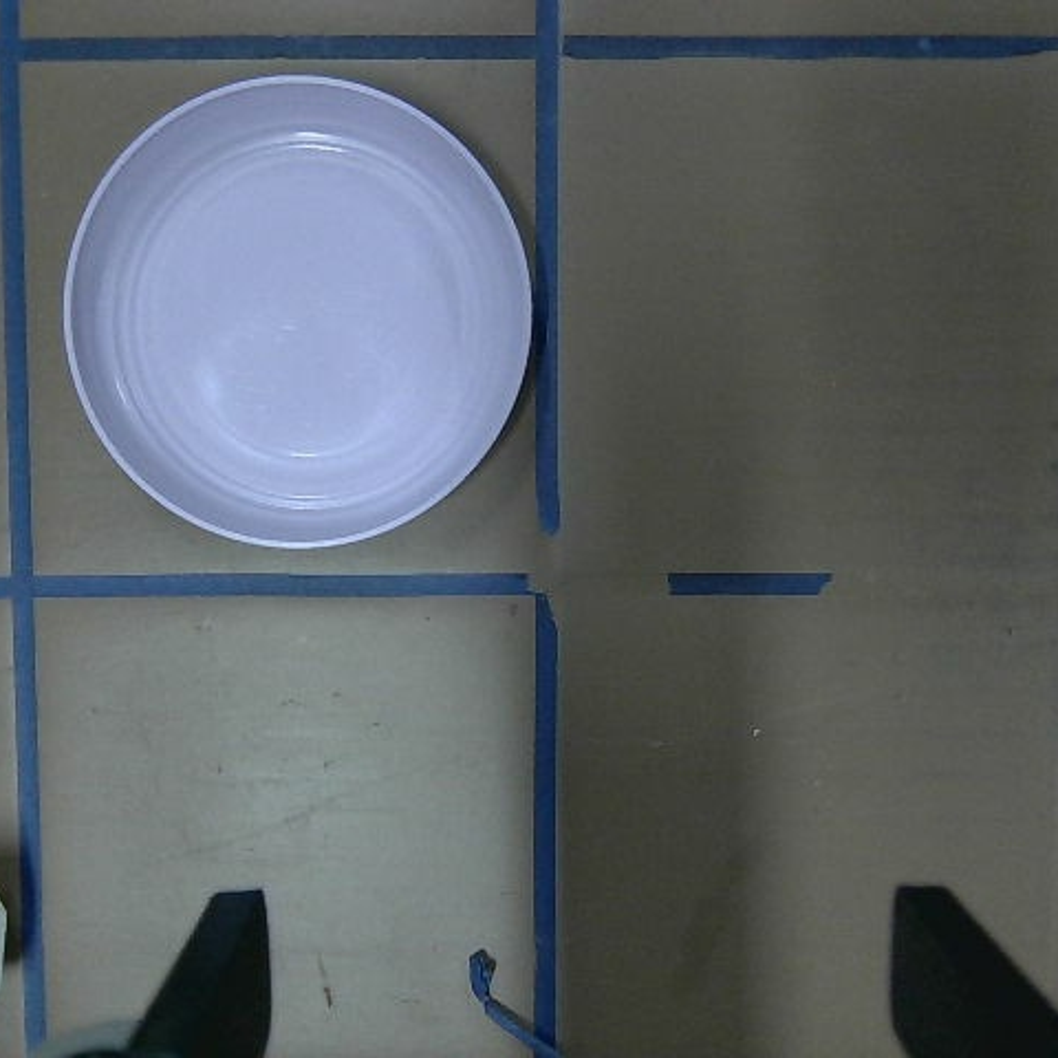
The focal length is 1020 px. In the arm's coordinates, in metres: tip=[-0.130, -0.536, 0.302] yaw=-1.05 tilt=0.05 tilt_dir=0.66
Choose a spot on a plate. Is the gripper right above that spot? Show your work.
Plate: pixel (296, 281)
Going straight down, the gripper lands at: (538, 616)
Gap right in the picture ≈ -0.106 m
Gap up in the picture ≈ 0.152 m
Picture right, in the arm's axes = (cos(yaw), sin(yaw)) = (cos(-1.05), sin(-1.05)) = (0.498, -0.867)
Picture up, in the arm's axes = (-sin(yaw), cos(yaw)) = (0.867, 0.498)
Move = gap right × picture right + gap up × picture up = -0.106 × (0.498, -0.867) + 0.152 × (0.867, 0.498) = (0.079, 0.168) m
Target = tip + move = (-0.130, -0.536) + (0.079, 0.168) = (-0.051, -0.368) m
Length of the move = √(0.079² + 0.168²) = 0.186 m
Lined up (within 0.02 m)? 0.186 ≥ 0.02, so no
